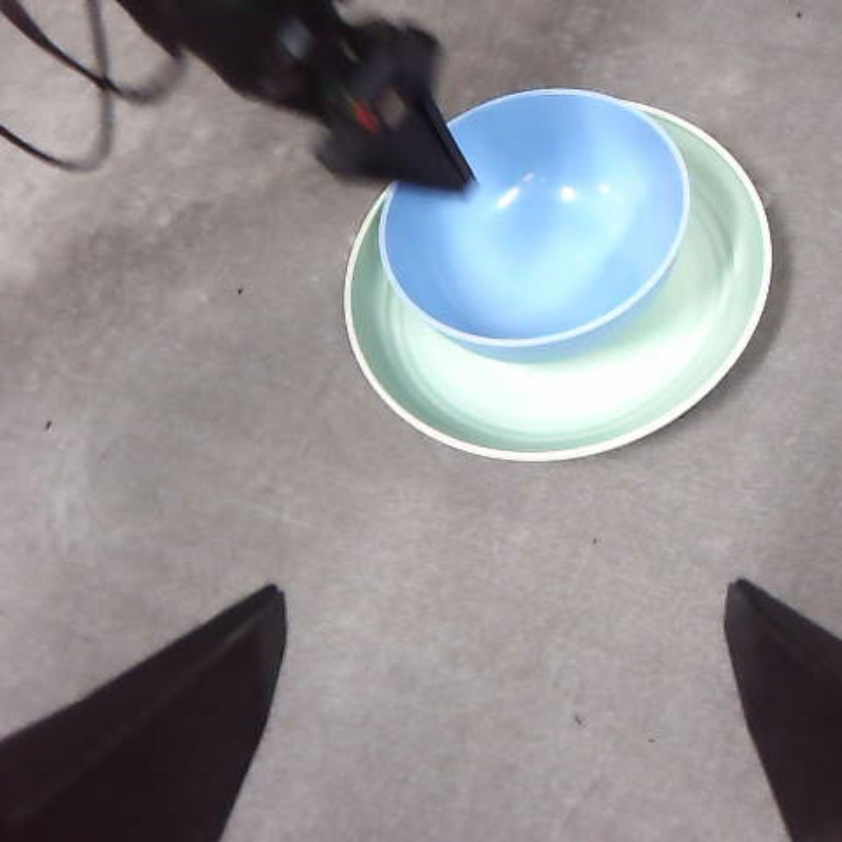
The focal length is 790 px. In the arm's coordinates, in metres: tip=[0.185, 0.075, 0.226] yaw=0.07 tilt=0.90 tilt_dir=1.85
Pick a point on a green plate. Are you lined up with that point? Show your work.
Green plate: pixel (583, 404)
Going straight down, the gripper lands at: (641, 751)
Gap right in the picture ≈ -0.013 m
Gap up in the picture ≈ 0.144 m
Picture right, in the arm's axes = (cos(yaw), sin(yaw)) = (cos(0.07), sin(0.07)) = (0.998, 0.070)
Picture up, in the arm's axes = (-sin(yaw), cos(yaw)) = (-0.070, 0.998)
Move = gap right · picture right + gap up · picture up = -0.013 · (0.998, 0.070) + 0.144 · (-0.070, 0.998) = (-0.023, 0.143) m
Goal = tip + move = (0.185, 0.075) + (-0.023, 0.143) = (0.162, 0.218) m
Length of the move = √((-0.023)² + 0.143²) = 0.145 m
Lined up (within 0.02 m)? 0.145 ≥ 0.02, so no
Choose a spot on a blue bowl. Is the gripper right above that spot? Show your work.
Blue bowl: pixel (523, 262)
Going straight down, the gripper lands at: (641, 751)
Gap right in the picture ≈ -0.039 m
Gap up in the picture ≈ 0.227 m
Picture right, in the arm's axes = (cos(yaw), sin(yaw)) = (cos(0.07), sin(0.07)) = (0.998, 0.070)
Picture up, in the arm's axes = (-sin(yaw), cos(yaw)) = (-0.070, 0.998)
Move = gap right · picture right + gap up · picture up = -0.039 · (0.998, 0.070) + 0.227 · (-0.070, 0.998) = (-0.055, 0.224) m
Goal = tip + move = (0.185, 0.075) + (-0.055, 0.224) = (0.130, 0.299) m
Length of the move = √((-0.055)² + 0.224²) = 0.231 m
Lined up (within 0.02 m)? 0.231 ≥ 0.02, so no
